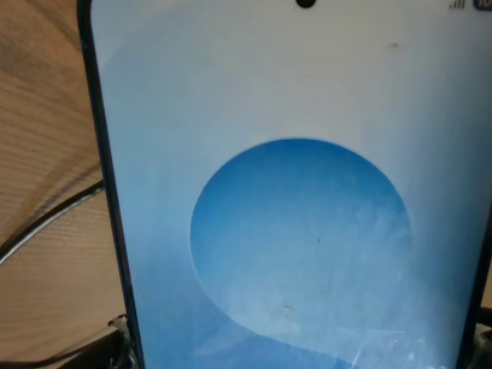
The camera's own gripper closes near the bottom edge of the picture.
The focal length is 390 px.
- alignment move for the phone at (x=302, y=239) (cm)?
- right by 0.1 centimeters, then up by 3.3 centimeters
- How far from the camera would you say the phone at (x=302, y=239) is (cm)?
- 7.9 centimeters
